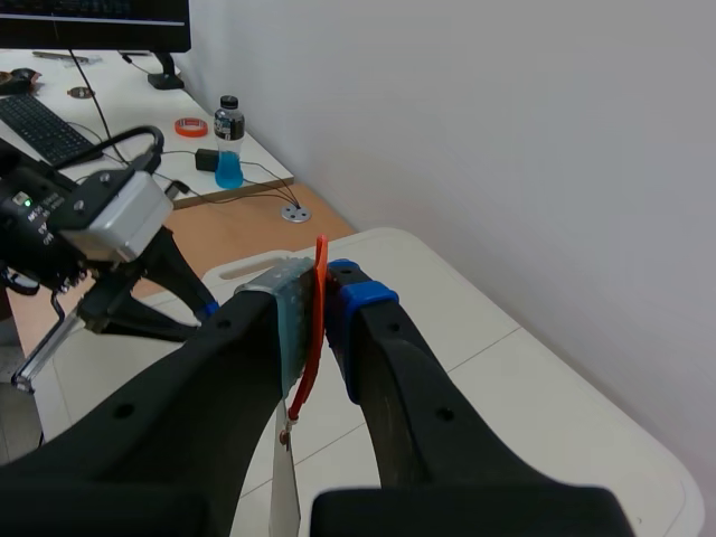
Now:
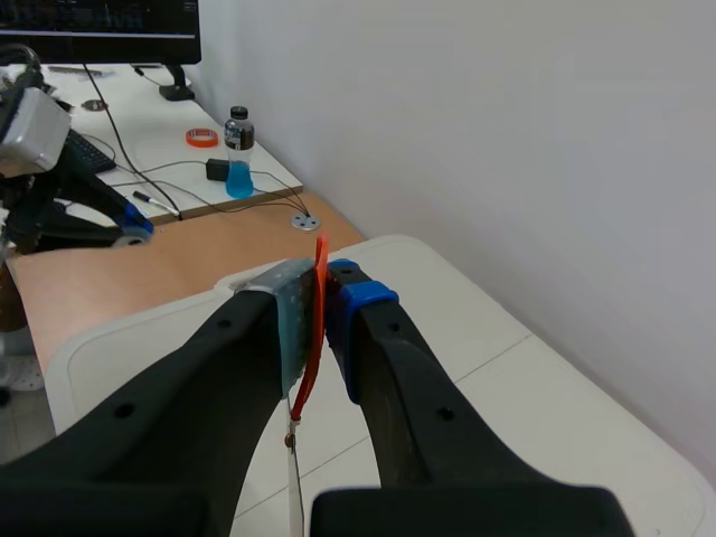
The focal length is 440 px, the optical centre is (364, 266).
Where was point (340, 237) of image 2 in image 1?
[331, 230]
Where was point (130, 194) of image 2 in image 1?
hidden
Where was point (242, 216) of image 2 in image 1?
[231, 207]
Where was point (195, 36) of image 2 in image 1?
[184, 23]
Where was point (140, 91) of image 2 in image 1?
[128, 79]
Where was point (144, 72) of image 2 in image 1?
[133, 59]
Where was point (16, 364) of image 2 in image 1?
[1, 355]
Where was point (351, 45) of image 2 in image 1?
[343, 35]
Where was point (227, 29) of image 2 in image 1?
[217, 17]
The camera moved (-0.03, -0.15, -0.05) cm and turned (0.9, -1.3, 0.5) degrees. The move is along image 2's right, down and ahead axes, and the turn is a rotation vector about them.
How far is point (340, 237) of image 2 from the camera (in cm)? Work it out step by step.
In image 1: (331, 230)
Lens distortion: small
Without the rotation = (331, 230) rotated by (-0.9, 1.3, -0.5) degrees = (341, 237)
Parallax in x = 341 - 340 = 1 px, too small to triangulate
Estimated depth: about 106.5 cm
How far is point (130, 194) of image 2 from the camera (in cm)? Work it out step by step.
In image 1: hidden, so can't triangulate
Estimated depth: about 103.5 cm
